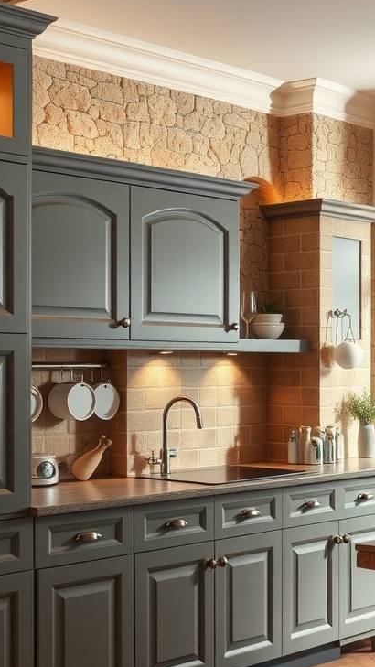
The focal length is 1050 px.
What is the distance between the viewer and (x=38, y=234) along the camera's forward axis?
4.35 metres

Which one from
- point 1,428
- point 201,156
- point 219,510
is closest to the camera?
point 1,428

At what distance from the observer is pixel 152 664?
14.0 ft

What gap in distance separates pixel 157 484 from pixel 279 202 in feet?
7.11

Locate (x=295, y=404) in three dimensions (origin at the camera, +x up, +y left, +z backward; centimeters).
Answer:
(-41, -62, -595)

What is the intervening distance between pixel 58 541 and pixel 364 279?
2931 millimetres

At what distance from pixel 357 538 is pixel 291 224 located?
1823 mm

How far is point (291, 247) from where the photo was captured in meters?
6.00

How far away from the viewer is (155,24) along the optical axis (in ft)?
16.3

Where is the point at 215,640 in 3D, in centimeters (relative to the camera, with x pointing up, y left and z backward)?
(-135, -12, -455)

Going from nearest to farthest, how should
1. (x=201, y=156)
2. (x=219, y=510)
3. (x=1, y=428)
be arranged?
(x=1, y=428) < (x=219, y=510) < (x=201, y=156)

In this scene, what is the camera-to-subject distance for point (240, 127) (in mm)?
5869

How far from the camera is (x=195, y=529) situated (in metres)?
4.49

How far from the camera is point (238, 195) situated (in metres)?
5.38

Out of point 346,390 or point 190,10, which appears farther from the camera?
point 346,390

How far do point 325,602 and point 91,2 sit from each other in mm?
3036

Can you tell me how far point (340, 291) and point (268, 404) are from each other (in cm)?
78

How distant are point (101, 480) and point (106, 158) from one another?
1.47 m

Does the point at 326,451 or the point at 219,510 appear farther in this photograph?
the point at 326,451

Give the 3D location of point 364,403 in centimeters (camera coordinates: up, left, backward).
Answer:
(-40, -102, -600)

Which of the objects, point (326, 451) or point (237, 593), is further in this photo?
point (326, 451)

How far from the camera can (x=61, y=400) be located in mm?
4777

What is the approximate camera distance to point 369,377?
6259 millimetres
